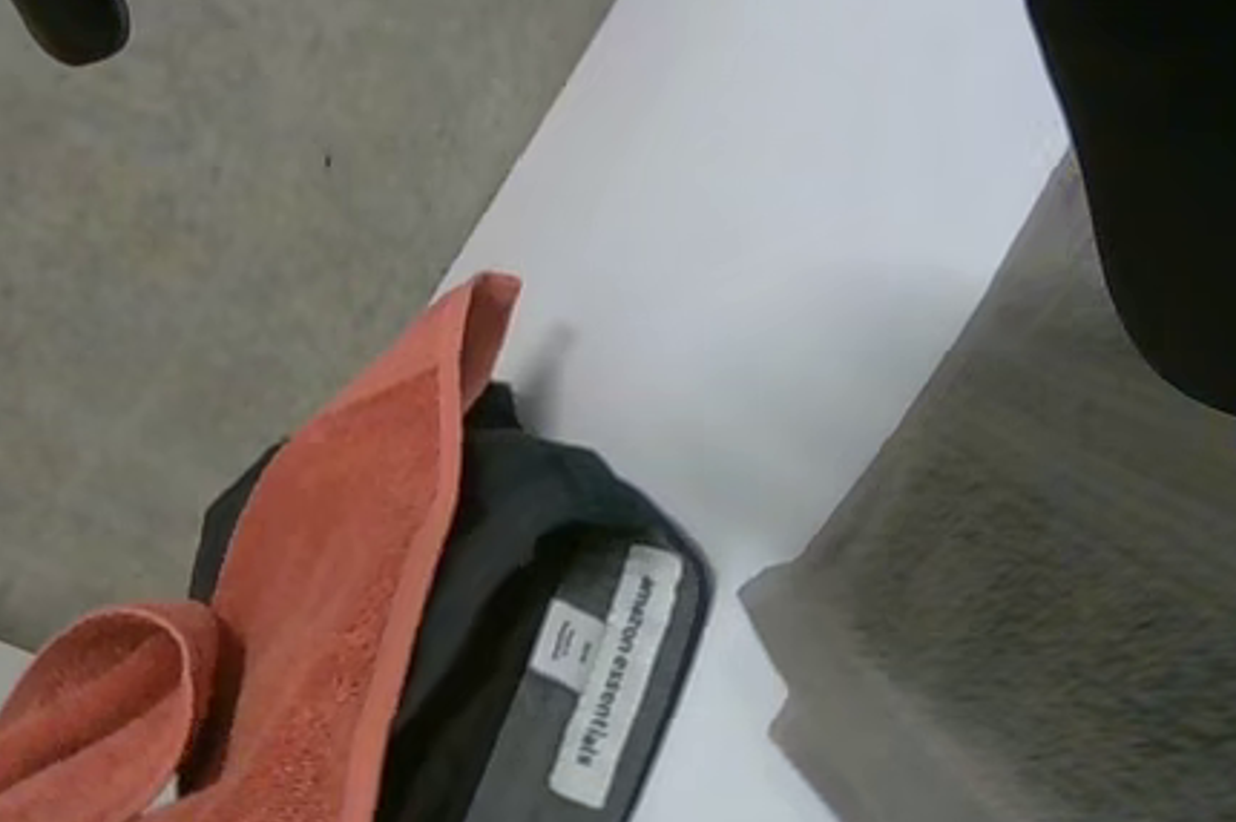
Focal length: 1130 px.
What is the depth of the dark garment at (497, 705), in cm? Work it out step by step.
Actual span ≈ 6.8 cm
Opposite edges: (407, 683), (655, 744)
Span in the image = √((655 - 407)² + (744 - 683)²) = 255 px
Depth = focal length × actual span / span in the image = 1130 × 6.8 / 255 = 30.1 cm
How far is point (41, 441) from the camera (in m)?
0.683
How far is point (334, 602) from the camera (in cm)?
34.3
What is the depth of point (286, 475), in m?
0.430
